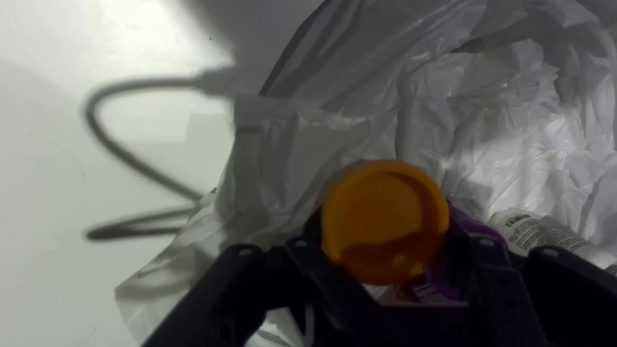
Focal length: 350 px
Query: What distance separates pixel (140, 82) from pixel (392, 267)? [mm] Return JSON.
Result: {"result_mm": 152}
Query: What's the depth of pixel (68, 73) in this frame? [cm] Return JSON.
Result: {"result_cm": 17.5}
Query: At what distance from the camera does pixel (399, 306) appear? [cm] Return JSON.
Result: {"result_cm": 9.7}
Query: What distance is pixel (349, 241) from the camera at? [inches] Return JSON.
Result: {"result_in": 5.4}
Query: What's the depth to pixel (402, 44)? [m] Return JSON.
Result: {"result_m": 0.191}
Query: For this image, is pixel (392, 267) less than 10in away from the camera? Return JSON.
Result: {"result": true}
